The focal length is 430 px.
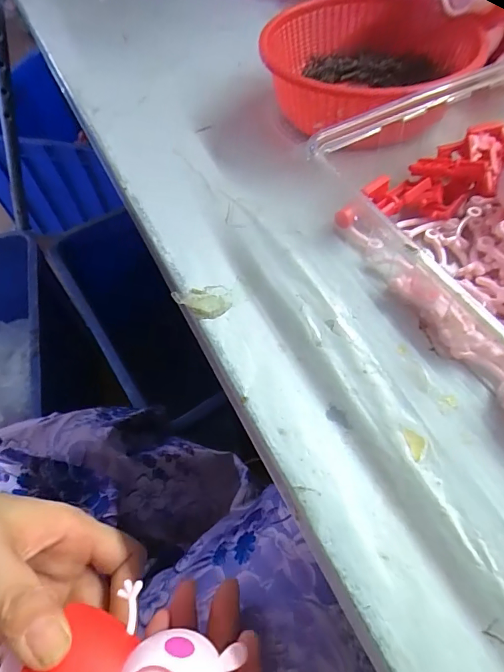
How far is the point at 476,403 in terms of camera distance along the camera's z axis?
0.585 feet

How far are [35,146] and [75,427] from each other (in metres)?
0.971

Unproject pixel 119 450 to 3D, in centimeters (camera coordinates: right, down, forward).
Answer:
(-12.9, 11.1, 41.5)

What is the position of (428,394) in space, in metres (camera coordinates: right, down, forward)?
(0.075, 0.025, 0.182)

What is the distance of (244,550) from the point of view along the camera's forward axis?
231mm

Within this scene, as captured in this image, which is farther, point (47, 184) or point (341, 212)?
point (47, 184)

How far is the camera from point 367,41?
31.9cm

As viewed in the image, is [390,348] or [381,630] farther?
[390,348]

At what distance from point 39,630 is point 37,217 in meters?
1.377

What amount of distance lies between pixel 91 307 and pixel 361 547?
68.6 centimetres

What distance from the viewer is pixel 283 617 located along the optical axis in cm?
20.0

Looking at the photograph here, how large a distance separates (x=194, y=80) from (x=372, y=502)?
61.3 centimetres

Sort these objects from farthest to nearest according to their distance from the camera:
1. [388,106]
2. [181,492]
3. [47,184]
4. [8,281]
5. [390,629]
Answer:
1. [47,184]
2. [8,281]
3. [181,492]
4. [388,106]
5. [390,629]

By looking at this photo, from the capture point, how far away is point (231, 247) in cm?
23.6

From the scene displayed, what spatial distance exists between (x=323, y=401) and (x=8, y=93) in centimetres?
65.4

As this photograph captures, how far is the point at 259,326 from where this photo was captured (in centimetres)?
20.5

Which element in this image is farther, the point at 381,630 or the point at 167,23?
the point at 167,23

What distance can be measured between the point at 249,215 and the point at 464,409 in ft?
0.504

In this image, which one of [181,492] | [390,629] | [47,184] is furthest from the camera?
[47,184]

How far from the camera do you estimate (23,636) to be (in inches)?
6.46

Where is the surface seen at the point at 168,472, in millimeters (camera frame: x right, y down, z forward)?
(-84, 138, 428)

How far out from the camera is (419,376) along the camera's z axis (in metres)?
0.187

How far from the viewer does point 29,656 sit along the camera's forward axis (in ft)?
0.526
